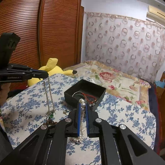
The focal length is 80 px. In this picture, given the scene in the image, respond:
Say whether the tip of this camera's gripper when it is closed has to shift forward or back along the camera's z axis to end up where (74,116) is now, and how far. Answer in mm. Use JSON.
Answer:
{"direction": "back", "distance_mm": 38}

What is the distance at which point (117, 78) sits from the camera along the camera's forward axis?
1.11 m

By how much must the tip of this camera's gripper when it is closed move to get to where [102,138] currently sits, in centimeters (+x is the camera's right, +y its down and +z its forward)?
(1.5, 0.6, -7.5)

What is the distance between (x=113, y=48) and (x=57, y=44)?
4.798 ft

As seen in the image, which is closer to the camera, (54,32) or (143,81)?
(54,32)

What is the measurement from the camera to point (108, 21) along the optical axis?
149.8 centimetres

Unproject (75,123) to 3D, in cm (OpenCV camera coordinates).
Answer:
(-0.8, 4.4, 7.6)

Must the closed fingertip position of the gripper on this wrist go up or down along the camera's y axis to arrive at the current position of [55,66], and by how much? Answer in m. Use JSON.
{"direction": "up", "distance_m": 0.212}

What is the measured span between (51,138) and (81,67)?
4.003ft

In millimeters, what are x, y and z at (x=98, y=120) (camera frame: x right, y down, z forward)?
(17, 41, 75)

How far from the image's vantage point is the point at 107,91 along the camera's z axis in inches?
31.82

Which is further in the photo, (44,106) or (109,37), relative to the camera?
(109,37)

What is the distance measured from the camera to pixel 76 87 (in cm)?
35.6

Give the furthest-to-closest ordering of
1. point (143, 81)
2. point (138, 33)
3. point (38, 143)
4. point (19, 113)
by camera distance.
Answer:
point (138, 33) → point (143, 81) → point (19, 113) → point (38, 143)

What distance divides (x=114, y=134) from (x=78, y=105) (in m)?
0.07

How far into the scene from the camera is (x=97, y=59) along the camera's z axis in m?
2.20

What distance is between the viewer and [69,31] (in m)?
1.04

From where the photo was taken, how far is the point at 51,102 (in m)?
0.32

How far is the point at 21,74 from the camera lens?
0.12 m

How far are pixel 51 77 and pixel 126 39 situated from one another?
1.93 metres

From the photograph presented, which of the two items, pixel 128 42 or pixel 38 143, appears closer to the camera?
pixel 38 143

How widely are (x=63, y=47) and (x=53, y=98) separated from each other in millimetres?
986

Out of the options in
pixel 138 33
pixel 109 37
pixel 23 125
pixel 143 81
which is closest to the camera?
pixel 23 125

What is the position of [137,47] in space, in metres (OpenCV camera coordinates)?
(1.321, -0.868, 1.420)

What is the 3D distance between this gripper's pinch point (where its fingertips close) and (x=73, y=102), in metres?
0.16

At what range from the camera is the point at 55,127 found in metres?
0.07

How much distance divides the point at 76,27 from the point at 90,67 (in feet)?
2.48
